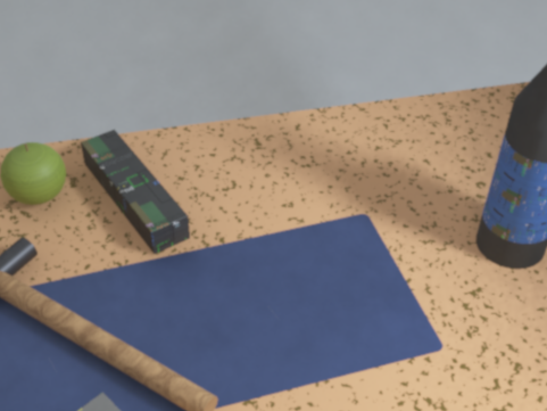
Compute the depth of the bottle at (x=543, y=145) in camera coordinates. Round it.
0.77 metres
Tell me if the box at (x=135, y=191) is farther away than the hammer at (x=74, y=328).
Yes
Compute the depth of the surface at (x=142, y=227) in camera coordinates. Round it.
0.89 metres
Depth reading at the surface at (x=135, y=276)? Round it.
0.87 metres
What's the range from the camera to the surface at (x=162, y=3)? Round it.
2.55 metres
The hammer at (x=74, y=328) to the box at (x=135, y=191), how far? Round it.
0.19 metres
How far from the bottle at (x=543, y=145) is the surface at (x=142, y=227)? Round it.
0.42 metres
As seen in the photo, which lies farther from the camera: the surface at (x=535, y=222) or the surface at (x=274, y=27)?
The surface at (x=274, y=27)
